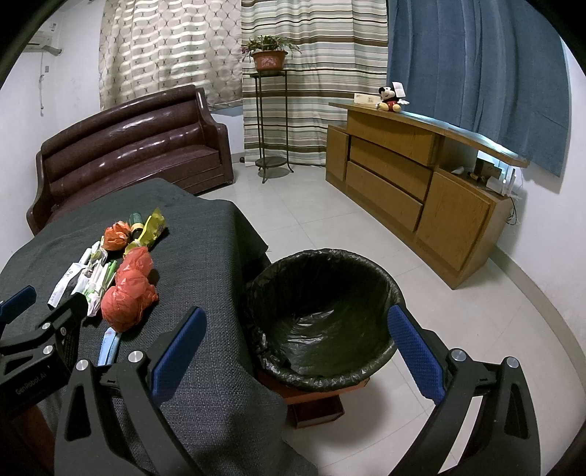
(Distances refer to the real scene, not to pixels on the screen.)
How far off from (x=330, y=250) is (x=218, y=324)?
0.26 metres

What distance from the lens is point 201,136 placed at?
179.0cm

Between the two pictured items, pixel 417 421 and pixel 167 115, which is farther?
pixel 167 115

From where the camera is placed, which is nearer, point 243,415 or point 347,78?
point 243,415

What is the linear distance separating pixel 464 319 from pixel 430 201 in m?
0.57

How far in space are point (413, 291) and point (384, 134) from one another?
0.80m

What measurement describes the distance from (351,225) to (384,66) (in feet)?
4.70

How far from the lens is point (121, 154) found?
143.0 cm

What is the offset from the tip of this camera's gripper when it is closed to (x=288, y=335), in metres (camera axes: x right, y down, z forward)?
(-0.017, 0.130, 0.271)

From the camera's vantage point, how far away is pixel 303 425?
18.15 inches

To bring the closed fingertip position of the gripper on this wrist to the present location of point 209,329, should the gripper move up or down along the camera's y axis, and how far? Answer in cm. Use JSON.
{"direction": "down", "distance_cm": 3.4}

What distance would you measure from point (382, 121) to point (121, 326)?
4.097 feet

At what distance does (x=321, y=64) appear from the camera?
4.795 ft

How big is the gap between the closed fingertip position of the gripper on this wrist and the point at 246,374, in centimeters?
9.1

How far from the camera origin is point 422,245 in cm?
103.7

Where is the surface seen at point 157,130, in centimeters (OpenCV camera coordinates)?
(-131.8, -109.6, 161.5)

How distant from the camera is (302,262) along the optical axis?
0.40 m

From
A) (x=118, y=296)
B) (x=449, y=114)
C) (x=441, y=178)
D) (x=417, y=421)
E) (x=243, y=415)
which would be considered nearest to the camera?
(x=243, y=415)

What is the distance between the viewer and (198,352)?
6.11 inches

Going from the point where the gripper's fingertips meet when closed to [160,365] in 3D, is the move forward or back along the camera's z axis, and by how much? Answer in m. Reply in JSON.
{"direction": "back", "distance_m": 0.069}

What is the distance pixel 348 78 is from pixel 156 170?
67.90 inches

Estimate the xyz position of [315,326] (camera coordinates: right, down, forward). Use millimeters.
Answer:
(37, 154, 420)

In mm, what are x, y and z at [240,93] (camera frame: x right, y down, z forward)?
(-572, -1553, 1837)

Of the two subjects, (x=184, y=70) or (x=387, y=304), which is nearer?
(x=387, y=304)

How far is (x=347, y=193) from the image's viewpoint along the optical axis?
1598mm

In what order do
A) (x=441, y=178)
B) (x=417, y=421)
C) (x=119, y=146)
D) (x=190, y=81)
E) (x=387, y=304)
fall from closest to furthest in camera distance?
(x=387, y=304) < (x=417, y=421) < (x=441, y=178) < (x=119, y=146) < (x=190, y=81)

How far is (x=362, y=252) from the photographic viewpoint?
1.13 meters
